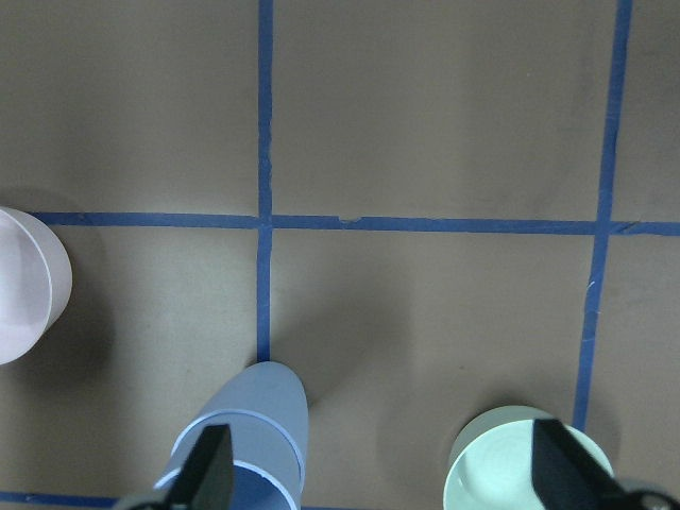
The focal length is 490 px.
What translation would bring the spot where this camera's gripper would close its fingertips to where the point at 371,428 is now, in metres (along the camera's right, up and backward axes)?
(0.011, -0.080, -0.231)

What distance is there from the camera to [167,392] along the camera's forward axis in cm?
39.4

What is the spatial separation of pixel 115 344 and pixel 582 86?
0.394 meters

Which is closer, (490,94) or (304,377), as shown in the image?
(490,94)

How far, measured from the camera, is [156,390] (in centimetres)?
39.4

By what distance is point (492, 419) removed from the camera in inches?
14.28

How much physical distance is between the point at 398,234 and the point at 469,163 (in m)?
0.071

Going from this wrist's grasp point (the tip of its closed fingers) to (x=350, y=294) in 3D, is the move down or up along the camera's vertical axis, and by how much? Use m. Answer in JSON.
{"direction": "up", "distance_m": 0.028}

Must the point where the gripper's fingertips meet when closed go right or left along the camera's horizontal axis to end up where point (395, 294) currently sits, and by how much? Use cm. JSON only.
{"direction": "right", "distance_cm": 2.8}

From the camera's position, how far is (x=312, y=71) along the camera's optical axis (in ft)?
1.134

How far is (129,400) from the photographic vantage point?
0.396 m

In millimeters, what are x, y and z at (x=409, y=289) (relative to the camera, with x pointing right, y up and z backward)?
(50, -26, -370)

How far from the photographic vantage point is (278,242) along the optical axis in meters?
0.368

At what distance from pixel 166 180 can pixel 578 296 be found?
1.037 ft

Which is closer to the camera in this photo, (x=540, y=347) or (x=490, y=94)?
(x=490, y=94)

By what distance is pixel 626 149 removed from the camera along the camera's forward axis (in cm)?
34.5

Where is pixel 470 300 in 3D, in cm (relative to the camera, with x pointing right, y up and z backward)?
(9.5, -3.4, -36.9)

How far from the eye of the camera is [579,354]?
0.373 meters

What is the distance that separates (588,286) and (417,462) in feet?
0.622

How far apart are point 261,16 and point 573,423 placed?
0.379m

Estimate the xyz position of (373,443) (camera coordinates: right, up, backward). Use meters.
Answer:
(0.025, -0.150, -0.393)

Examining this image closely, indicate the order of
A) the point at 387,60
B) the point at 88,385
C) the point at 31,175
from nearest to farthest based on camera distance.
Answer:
the point at 387,60 → the point at 31,175 → the point at 88,385

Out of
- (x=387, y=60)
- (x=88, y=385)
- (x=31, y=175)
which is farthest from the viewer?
(x=88, y=385)

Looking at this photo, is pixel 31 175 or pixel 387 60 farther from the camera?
pixel 31 175

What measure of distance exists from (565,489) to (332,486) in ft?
1.028

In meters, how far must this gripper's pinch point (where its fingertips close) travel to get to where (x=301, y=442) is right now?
0.155

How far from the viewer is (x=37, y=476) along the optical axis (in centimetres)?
41.3
